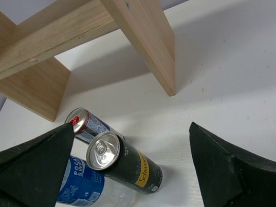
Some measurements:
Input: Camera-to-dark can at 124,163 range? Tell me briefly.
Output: About 26 centimeters from the camera.
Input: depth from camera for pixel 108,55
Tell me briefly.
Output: Its depth is about 64 centimeters.
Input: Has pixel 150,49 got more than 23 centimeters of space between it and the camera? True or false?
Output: True
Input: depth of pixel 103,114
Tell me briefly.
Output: Pixel 103,114 sits about 52 centimeters away.
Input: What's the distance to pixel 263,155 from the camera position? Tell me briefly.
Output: I'd estimate 30 centimeters.
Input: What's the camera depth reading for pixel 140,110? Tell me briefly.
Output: Looks like 47 centimeters.
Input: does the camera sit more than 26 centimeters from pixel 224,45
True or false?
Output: True
